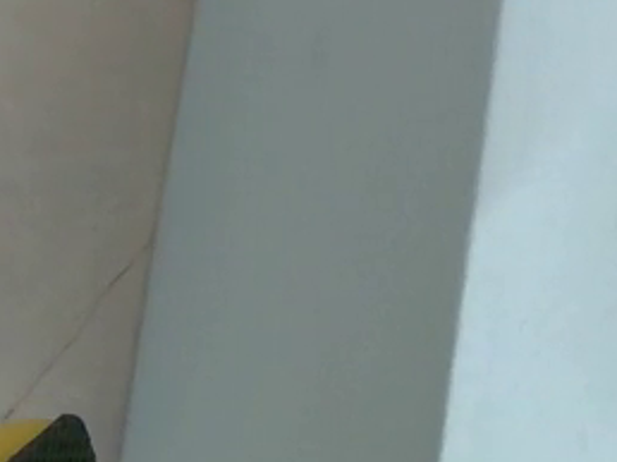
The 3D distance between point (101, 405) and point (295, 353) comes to 2.7 inches.
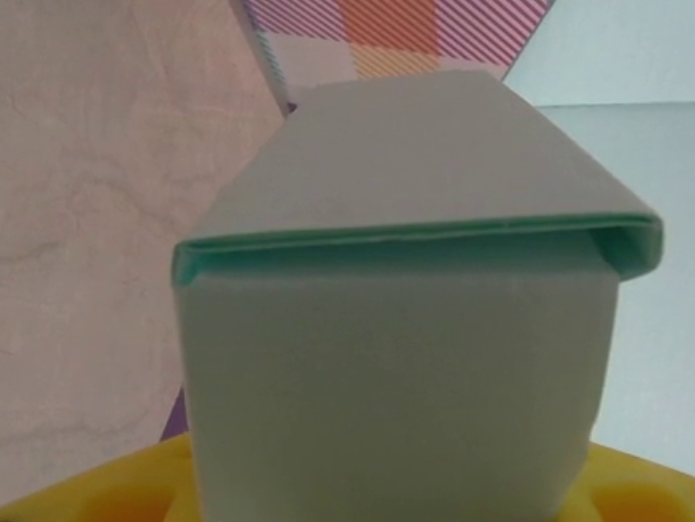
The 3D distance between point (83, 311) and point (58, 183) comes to 3.9 inches.
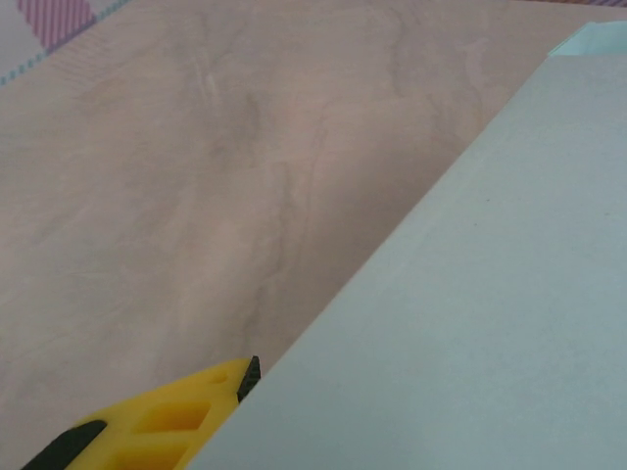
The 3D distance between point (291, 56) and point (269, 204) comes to 7.6 inches.
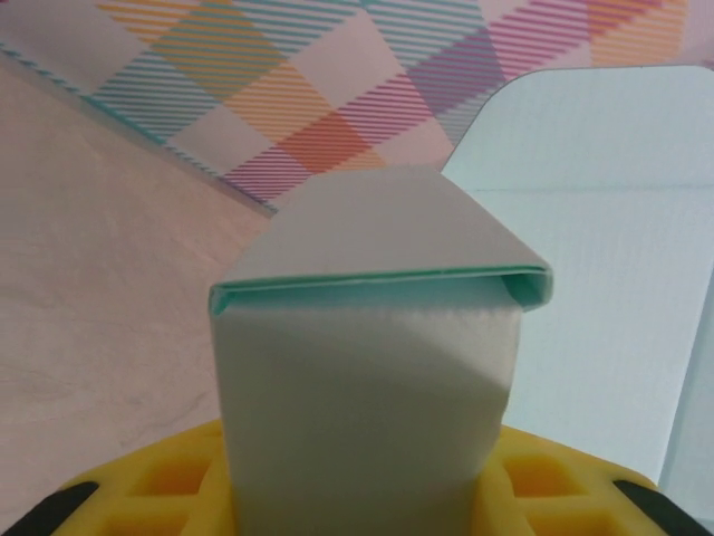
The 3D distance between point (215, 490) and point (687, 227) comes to 7.0 inches.
